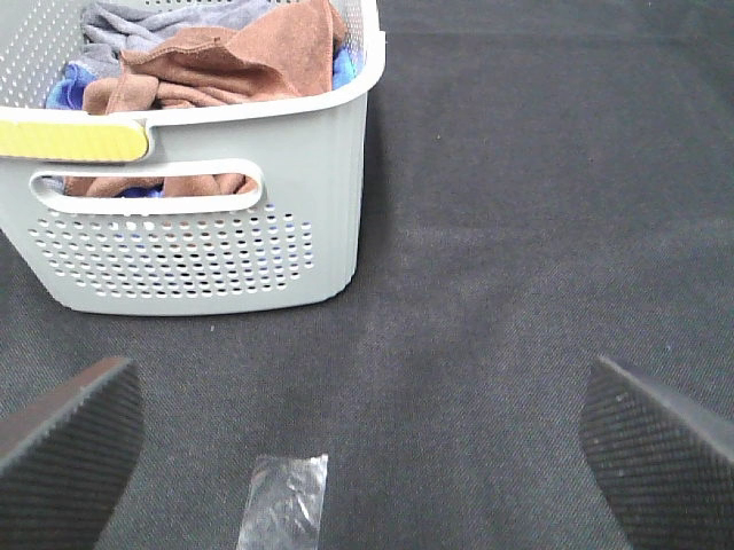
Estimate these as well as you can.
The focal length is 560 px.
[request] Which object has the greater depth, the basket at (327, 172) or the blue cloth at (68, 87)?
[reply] blue cloth
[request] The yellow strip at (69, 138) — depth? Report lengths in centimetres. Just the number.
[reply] 27
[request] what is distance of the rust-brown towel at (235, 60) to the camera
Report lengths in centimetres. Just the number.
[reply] 44
